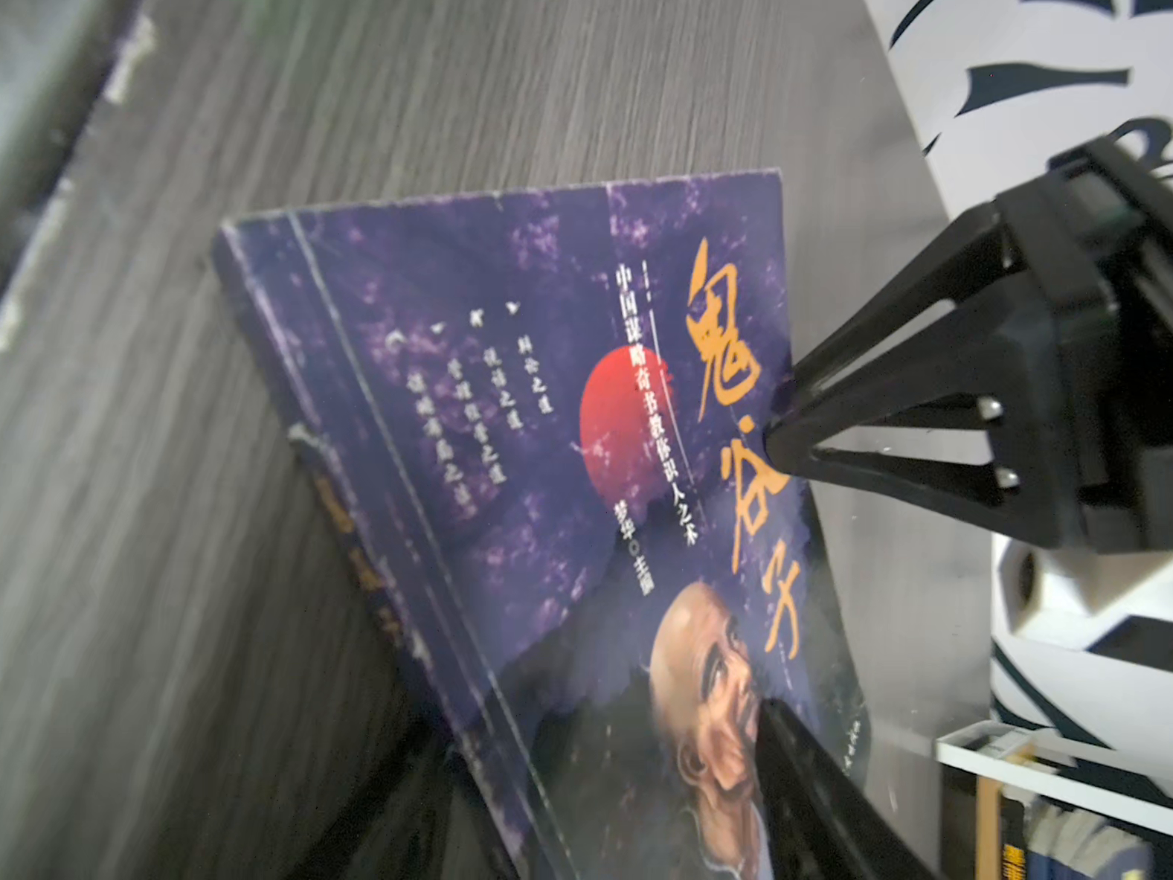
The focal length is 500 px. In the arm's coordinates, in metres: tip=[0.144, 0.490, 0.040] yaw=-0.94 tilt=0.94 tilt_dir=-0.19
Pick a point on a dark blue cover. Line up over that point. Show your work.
Dark blue cover: pixel (524, 357)
Going straight down, the gripper lands at: (588, 716)
Offset right in the picture ≈ -0.016 m
Offset up in the picture ≈ 0.065 m
Picture right, in the arm's axes = (cos(yaw), sin(yaw)) = (cos(-0.94), sin(-0.94)) = (0.590, -0.808)
Picture up, in the arm's axes = (-sin(yaw), cos(yaw)) = (0.808, 0.590)
Move = offset right × picture right + offset up × picture up = -0.016 × (0.590, -0.808) + 0.065 × (0.808, 0.590) = (0.043, 0.051) m
Target = tip + move = (0.144, 0.490) + (0.043, 0.051) = (0.187, 0.541) m
Distance to move = √(0.043² + 0.051²) = 0.067 m
Lined up before moving (within 0.02 m)? 0.067 ≥ 0.02, so no
